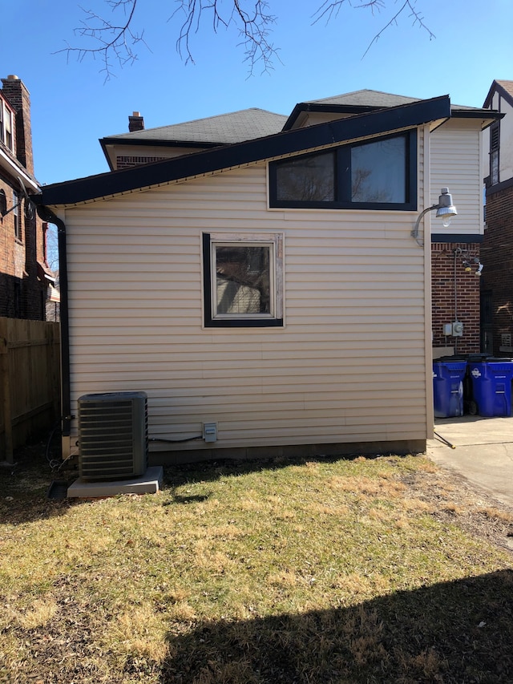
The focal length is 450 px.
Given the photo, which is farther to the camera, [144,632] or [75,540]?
[75,540]

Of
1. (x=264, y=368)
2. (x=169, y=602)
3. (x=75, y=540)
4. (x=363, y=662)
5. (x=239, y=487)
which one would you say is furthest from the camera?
(x=264, y=368)

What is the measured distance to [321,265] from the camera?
19.2 feet

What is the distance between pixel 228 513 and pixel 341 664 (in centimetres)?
192

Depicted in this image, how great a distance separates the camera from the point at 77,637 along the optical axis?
7.98ft

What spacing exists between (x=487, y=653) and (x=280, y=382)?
12.4 feet

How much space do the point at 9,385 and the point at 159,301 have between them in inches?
89.2

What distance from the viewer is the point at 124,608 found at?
2674 millimetres

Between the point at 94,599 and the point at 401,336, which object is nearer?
the point at 94,599

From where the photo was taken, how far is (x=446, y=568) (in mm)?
3135

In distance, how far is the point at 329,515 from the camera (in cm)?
402

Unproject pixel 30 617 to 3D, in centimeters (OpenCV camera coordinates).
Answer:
(-130, 159, 258)

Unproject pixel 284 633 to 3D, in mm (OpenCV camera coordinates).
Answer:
(153, 1614, 2479)

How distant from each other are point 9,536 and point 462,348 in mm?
9408

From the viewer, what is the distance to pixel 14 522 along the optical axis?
394 cm

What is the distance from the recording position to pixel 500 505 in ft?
14.2

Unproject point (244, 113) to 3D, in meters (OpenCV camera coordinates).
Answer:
(-0.34, -6.34, 12.40)

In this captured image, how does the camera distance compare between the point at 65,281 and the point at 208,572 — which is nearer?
the point at 208,572

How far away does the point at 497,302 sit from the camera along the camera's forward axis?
13773 mm

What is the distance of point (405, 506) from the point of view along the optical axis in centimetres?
422

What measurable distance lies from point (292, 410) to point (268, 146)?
3356mm

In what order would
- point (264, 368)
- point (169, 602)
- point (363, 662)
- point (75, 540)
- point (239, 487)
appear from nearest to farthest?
point (363, 662) < point (169, 602) < point (75, 540) < point (239, 487) < point (264, 368)

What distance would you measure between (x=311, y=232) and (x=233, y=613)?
14.6 ft
